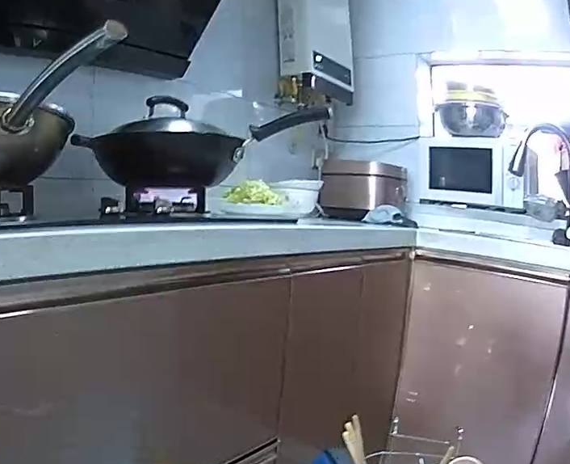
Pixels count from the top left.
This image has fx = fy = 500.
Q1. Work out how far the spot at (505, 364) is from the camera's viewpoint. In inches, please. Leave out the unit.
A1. 46.7

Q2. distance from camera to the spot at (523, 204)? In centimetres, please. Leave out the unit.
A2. 161.8

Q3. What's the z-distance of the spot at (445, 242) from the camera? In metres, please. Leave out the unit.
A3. 1.291

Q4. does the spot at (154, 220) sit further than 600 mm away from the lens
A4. Yep.

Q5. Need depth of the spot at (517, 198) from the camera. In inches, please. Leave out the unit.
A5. 64.3

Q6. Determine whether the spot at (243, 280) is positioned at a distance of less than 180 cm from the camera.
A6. Yep.

